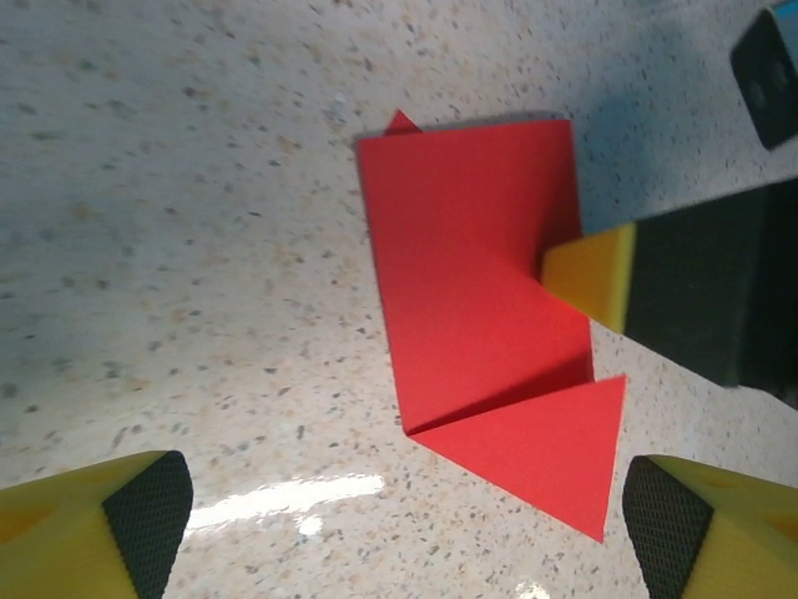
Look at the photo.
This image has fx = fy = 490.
<question>Left/right offset of the red paper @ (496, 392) with respect to the end effector (millimeters)? Answer in a sentence.</question>
<answer>Measured left/right from the fingertips, the red paper sits 36 mm to the right.</answer>
<question>The red paper: still ahead of the fingertips after they advance 36 mm in the direction they face? Yes or no?</question>
<answer>Yes</answer>
